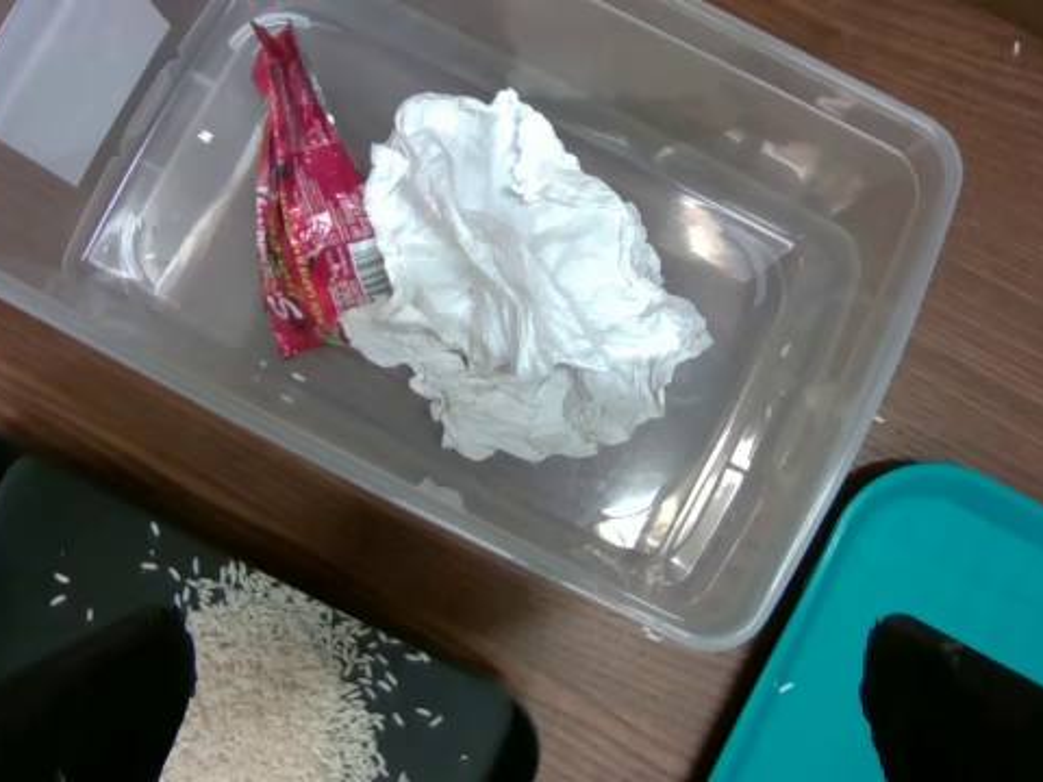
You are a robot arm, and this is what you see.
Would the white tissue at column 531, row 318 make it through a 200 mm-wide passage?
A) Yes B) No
A)
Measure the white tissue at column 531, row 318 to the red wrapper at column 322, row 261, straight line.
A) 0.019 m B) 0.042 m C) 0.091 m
C)
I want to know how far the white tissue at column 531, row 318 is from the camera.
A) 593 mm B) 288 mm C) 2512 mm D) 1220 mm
B)
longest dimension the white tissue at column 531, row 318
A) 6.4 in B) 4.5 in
A)
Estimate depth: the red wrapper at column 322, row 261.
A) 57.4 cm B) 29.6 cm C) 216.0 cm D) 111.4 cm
B)
